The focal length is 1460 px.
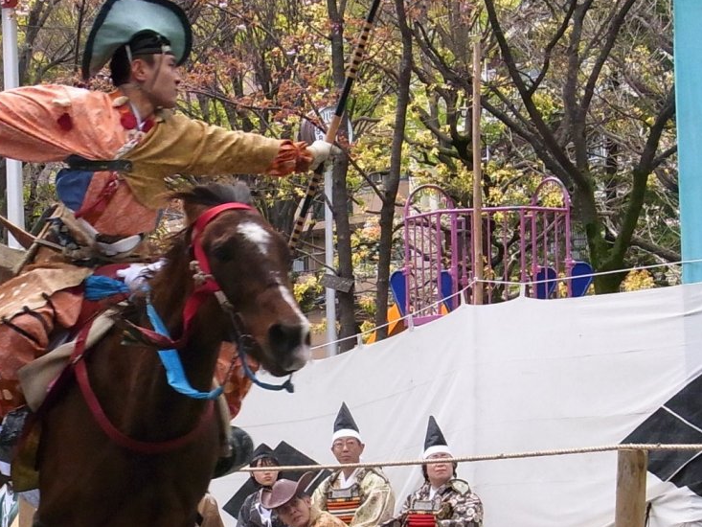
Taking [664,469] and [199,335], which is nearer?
[199,335]

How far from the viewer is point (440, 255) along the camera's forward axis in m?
13.2

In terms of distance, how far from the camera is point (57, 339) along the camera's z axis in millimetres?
5413

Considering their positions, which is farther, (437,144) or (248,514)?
(437,144)

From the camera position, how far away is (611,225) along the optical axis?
23.1m

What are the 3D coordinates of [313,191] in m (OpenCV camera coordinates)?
(-0.15, -0.28, 5.71)

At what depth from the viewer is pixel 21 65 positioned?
1598 cm

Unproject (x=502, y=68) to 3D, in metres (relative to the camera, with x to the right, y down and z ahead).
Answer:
(1.99, -2.56, 19.40)

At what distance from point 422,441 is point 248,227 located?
16.3 feet

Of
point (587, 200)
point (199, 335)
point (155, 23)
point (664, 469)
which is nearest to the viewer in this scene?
point (199, 335)

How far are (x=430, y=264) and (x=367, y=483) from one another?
6.35 meters

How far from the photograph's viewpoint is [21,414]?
17.3ft

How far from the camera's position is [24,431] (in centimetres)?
521

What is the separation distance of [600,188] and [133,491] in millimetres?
18904

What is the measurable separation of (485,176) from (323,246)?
8.44 m

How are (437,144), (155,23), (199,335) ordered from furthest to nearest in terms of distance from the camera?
(437,144) → (155,23) → (199,335)

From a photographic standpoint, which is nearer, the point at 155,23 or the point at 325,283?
the point at 155,23

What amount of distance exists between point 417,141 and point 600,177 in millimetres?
2797

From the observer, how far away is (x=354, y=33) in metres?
15.1

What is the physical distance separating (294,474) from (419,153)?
1309 cm

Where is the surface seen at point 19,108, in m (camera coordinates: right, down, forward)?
(-1.18, -0.55, 5.21)

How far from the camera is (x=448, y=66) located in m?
17.0

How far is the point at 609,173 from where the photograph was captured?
868 inches
